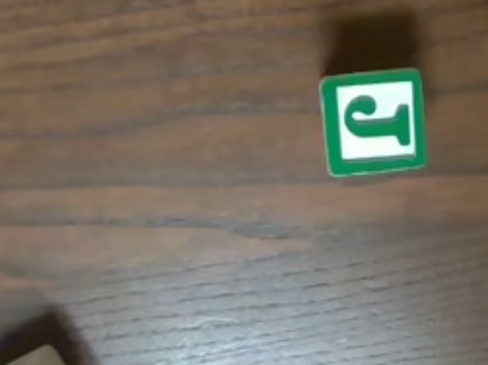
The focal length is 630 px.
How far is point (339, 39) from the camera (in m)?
0.215
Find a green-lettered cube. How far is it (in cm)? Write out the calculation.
Pixel: (370, 99)
Edges: (369, 72), (379, 170)
Apparent size = sqrt((379 - 369)^2 + (170 - 72)^2) = 99 px
Real size: about 3.0 cm
Depth = focal length * real size / apparent size = 630 * 3.0 / 99 = 19.1 cm
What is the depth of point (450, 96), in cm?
21.9
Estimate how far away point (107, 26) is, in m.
0.215
